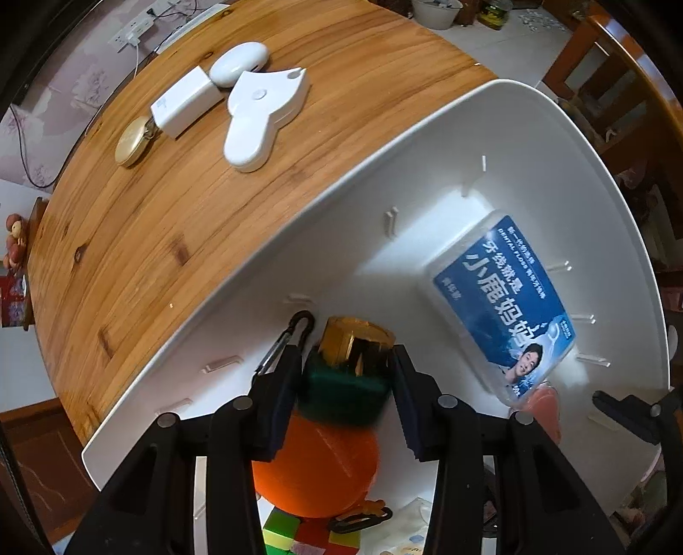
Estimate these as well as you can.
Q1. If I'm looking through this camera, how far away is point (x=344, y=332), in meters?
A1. About 0.095 m from the camera.

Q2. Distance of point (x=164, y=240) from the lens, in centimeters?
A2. Point (x=164, y=240) sits about 16.0 cm away.

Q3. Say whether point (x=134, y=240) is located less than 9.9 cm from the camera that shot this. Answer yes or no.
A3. No

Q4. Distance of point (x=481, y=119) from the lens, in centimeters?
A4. Looks like 7.3 cm.

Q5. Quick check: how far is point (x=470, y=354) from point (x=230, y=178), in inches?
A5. It's about 7.0 in.

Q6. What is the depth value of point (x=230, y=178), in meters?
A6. Approximately 0.157 m.

